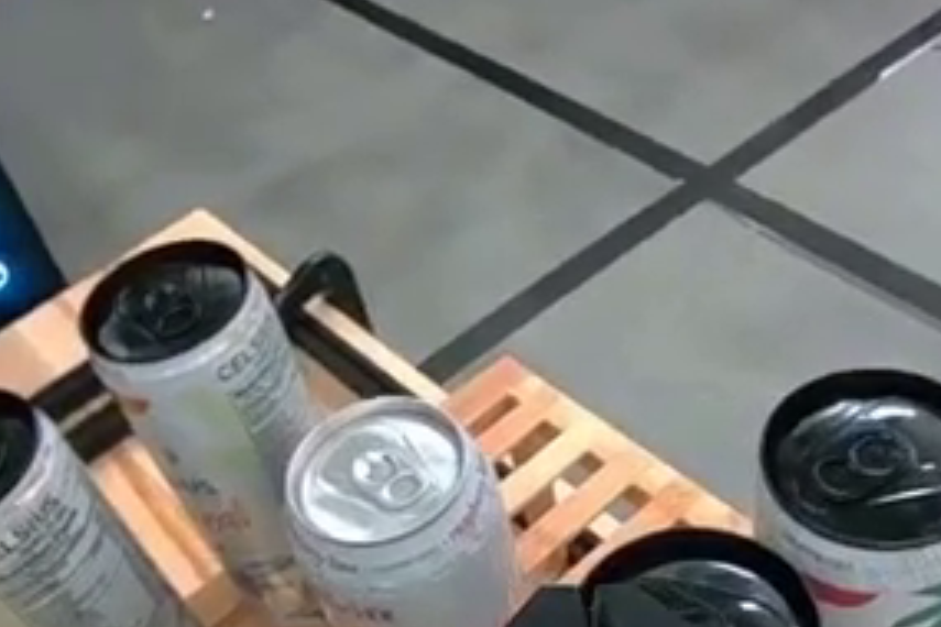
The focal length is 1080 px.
**Is the can tops near (394, 499)'s width bigger than 8 centimeters? Return a boolean.**
false

**depth of the can tops near (394, 499)**
30.4 centimeters

